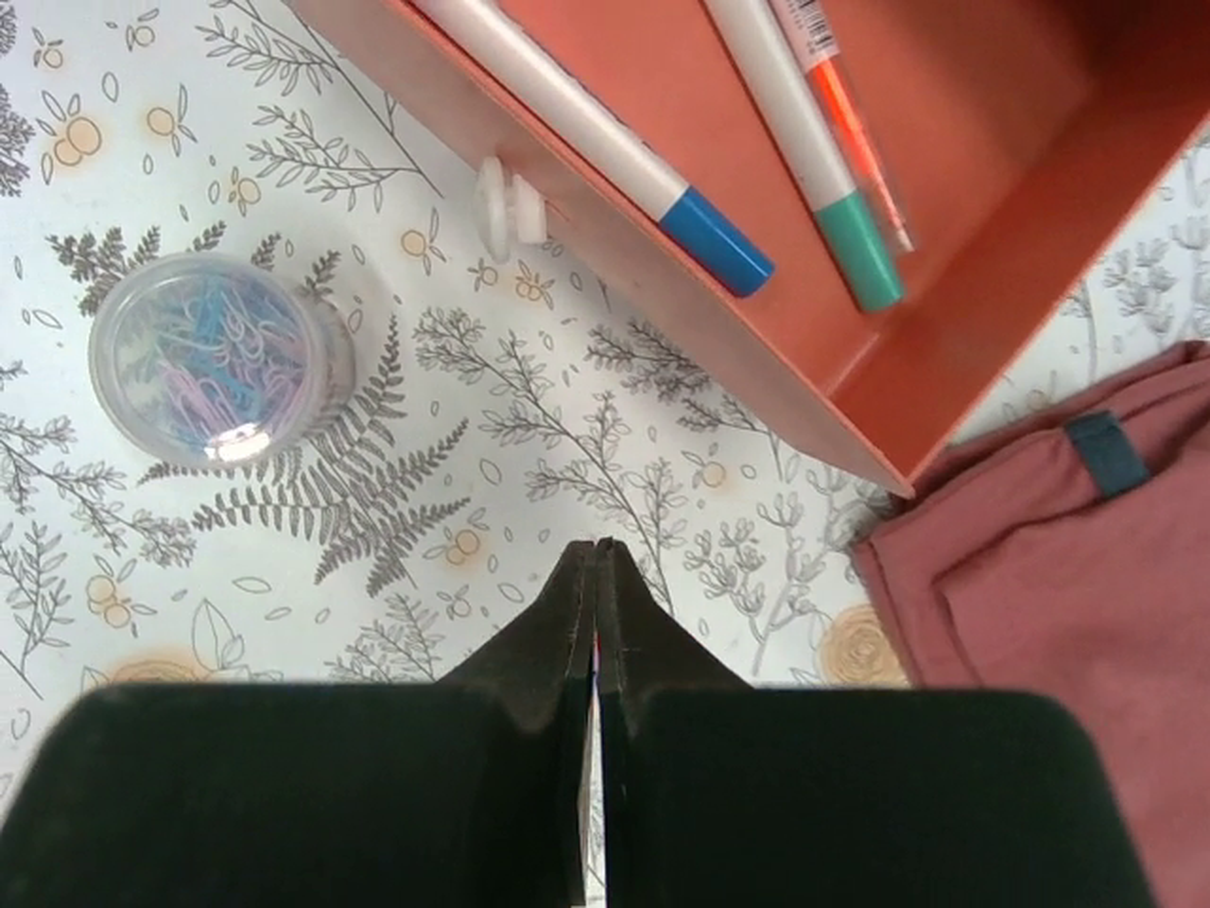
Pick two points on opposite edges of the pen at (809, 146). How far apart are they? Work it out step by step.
Actual span ≈ 1.2 cm
Opposite edges: (785, 158), (831, 136)
Span in the image = √((831 − 785)² + (158 − 136)²) = 51 px
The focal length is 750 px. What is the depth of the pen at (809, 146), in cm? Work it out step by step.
Depth = focal length × actual span ÷ span in the image = 750 × 1.2 ÷ 51 = 17.6 cm
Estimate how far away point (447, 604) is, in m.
0.270
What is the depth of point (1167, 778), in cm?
28.6
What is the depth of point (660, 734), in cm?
3.3
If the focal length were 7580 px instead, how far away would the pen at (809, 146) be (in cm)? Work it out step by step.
Depth = focal length × actual span ÷ span in the image = 7580 × 1.2 ÷ 51 = 178.4 cm
